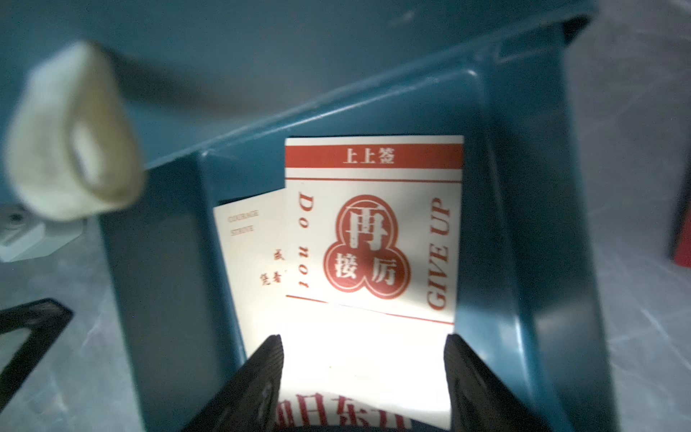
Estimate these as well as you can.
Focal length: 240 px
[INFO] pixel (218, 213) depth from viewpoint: 16.3 cm
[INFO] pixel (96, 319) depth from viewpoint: 21.7 cm
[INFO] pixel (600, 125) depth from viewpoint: 11.4 cm
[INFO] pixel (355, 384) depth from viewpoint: 14.7 cm
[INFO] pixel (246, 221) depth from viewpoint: 15.8 cm
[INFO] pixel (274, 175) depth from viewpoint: 15.1 cm
